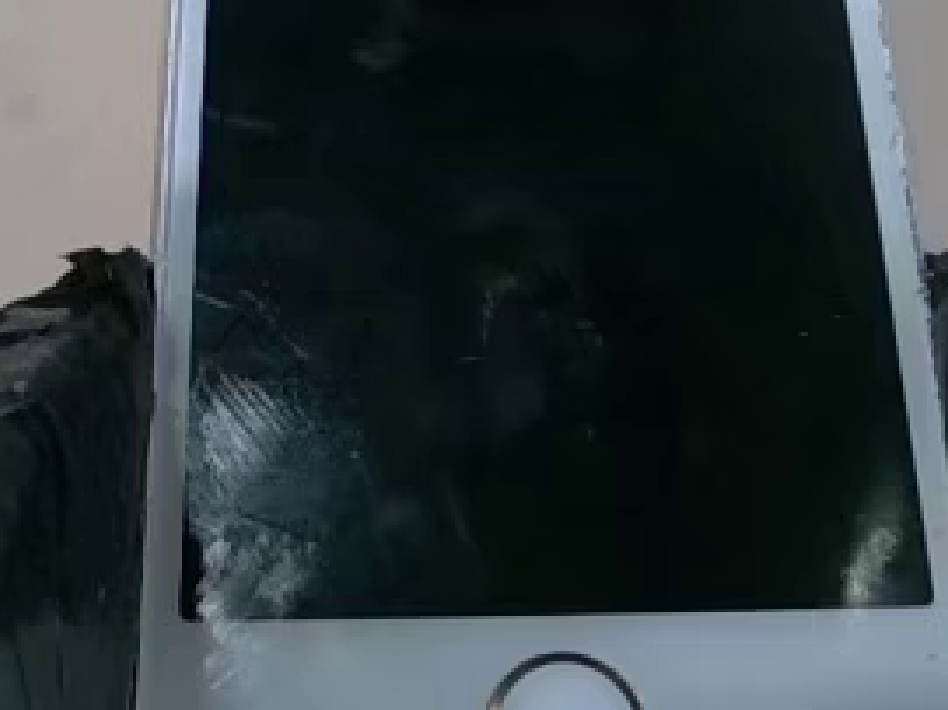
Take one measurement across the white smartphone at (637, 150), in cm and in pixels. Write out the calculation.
True size ≈ 5.6 cm
Edge pixels: (160, 198), (898, 124)
Apparent size = √((898 - 160)² + (198 - 124)²) = 742 px
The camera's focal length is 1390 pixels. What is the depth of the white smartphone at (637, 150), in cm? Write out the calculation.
Distance from the camera = focal length · true size / apparent size = 1390 · 5.6 / 742 = 10.5 cm
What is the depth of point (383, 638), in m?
0.090
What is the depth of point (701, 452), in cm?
9.4
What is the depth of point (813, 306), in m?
0.099
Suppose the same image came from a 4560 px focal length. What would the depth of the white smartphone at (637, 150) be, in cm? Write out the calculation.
Distance from the camera = focal length · true size / apparent size = 4560 · 5.6 / 742 = 34.4 cm
